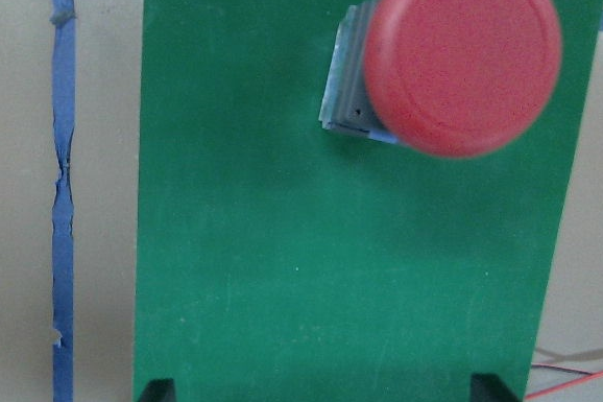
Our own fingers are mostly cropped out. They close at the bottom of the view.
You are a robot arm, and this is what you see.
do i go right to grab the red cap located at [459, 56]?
Yes

